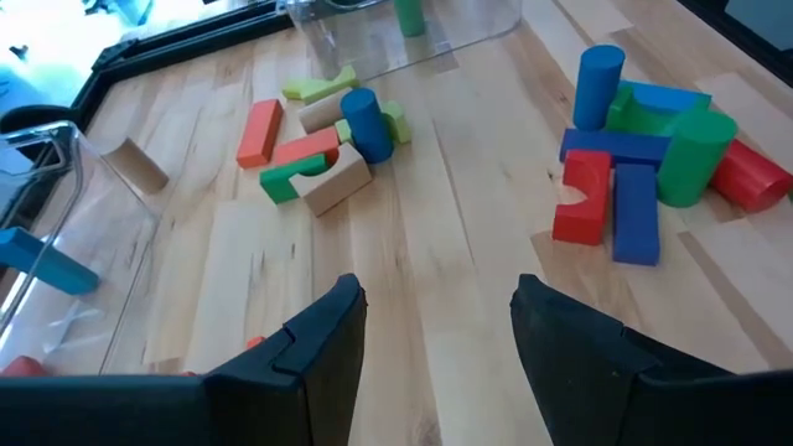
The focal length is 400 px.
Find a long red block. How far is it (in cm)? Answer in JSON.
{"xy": [579, 221], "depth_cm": 25.6}
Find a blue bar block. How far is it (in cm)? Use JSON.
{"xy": [362, 113], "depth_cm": 32.4}
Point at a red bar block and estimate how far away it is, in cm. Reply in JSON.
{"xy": [750, 180], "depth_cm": 24.6}
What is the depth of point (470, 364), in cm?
24.4
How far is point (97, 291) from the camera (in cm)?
35.2
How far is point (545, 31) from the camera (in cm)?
42.8
